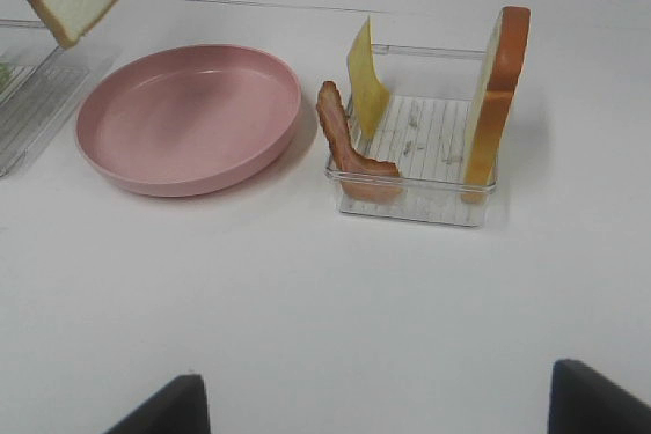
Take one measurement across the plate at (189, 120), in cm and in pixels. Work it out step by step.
Physical size ≈ 19.9 cm
Edges: (78, 120), (297, 120)
Size in pixels = 297 - 78 = 219 px
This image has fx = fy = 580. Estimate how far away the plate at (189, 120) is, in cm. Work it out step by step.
Depth = focal length · physical size / size in pixels = 580 · 19.9 / 219 = 52.7 cm
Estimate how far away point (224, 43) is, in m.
0.66
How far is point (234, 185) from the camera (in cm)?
50.8
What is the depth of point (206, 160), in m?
0.52
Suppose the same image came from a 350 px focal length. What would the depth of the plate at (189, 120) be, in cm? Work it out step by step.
Depth = focal length · physical size / size in pixels = 350 · 19.9 / 219 = 31.8 cm
